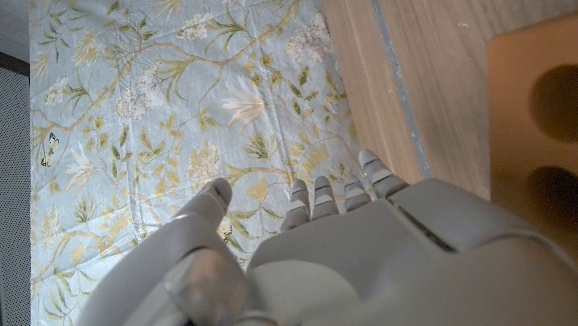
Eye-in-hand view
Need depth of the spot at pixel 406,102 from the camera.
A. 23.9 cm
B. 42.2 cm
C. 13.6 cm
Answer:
A. 23.9 cm
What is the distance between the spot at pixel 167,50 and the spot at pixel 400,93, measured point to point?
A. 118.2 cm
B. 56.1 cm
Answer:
B. 56.1 cm
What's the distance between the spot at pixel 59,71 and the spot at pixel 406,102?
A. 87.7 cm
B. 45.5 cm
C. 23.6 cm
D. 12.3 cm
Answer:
A. 87.7 cm
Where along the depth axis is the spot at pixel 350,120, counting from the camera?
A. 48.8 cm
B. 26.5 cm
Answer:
A. 48.8 cm
